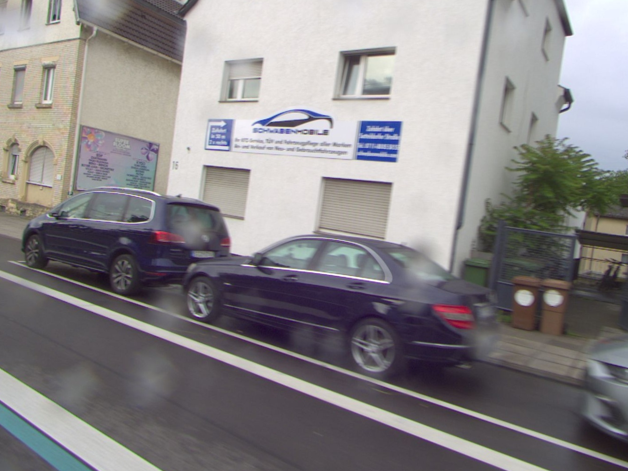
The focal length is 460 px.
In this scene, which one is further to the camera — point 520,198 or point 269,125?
point 520,198

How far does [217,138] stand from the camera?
1359 cm

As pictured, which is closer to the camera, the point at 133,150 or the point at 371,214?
the point at 371,214

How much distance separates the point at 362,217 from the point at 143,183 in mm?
14270

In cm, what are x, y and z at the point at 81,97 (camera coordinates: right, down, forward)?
(-932, -534, 1894)

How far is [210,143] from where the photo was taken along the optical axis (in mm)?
13753

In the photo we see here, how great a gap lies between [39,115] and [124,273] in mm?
16336

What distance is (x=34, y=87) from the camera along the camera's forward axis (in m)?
20.8

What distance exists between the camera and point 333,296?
530 centimetres

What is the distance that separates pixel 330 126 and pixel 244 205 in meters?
3.43

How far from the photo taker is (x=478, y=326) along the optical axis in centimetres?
468

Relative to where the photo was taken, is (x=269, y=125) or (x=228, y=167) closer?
(x=269, y=125)

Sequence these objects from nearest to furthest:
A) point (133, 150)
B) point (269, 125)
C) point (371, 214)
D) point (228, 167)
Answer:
point (371, 214)
point (269, 125)
point (228, 167)
point (133, 150)

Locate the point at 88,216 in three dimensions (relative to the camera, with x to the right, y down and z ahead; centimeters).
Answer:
(-404, -34, 848)

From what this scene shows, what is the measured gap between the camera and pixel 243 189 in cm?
1309

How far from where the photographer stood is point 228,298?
23.1 feet

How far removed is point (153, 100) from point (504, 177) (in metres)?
16.3

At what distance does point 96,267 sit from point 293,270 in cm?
434

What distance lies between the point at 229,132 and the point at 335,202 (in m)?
4.13

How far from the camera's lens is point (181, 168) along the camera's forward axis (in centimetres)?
1453

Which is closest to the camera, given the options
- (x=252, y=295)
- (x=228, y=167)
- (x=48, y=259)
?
(x=252, y=295)

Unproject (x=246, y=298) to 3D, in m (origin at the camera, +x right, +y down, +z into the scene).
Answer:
(-0.90, 0.81, 6.24)

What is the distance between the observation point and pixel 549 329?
802 cm
